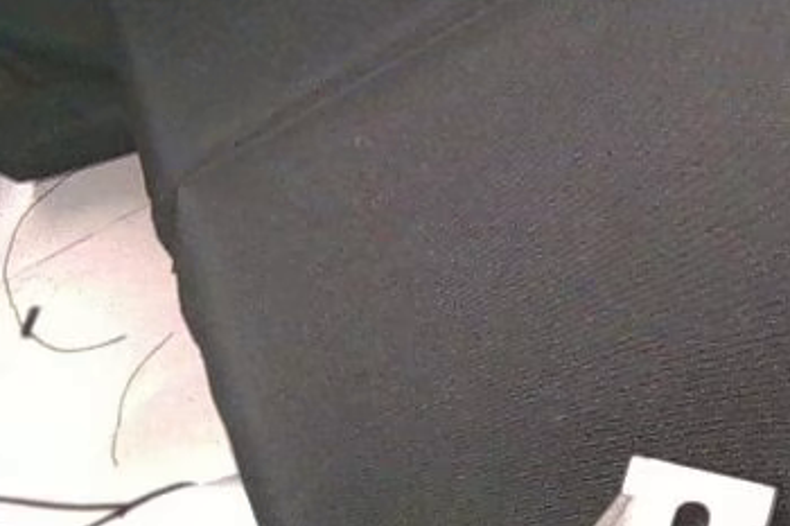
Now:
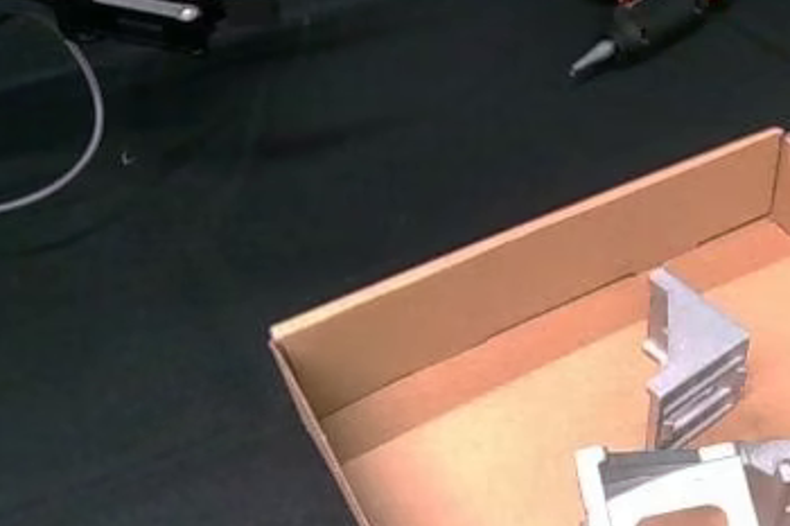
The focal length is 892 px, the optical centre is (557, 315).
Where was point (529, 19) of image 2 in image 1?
out of view
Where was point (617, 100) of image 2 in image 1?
out of view
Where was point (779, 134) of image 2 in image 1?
out of view
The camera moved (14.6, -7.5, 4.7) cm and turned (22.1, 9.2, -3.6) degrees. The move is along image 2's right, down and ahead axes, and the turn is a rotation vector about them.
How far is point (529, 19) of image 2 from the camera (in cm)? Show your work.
Same point in image 1: out of view, so can't triangulate
Depth by eye: about 48.5 cm
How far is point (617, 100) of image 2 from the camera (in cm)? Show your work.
Same point in image 1: out of view, so can't triangulate
Depth by eye: about 42.7 cm
